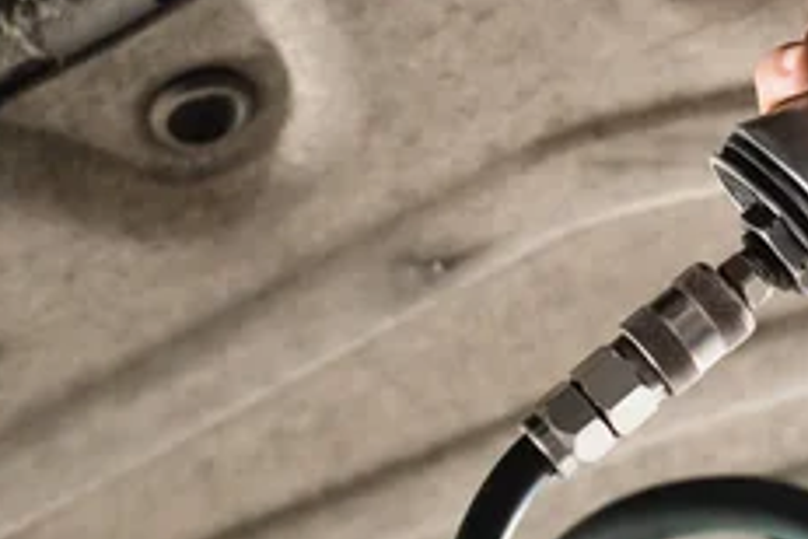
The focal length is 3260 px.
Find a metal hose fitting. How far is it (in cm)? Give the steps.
Location: (648, 362)
Endpoints: (543, 453), (760, 267)
Apparent span = √((760 - 543)² + (453 - 267)²) = 286 px
Real span ≈ 7.6 cm
Depth = focal length · real span / apparent span = 3260 · 7.6 / 286 = 86.6 cm
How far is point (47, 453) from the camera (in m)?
0.958
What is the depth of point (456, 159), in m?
0.950
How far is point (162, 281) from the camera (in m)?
0.937
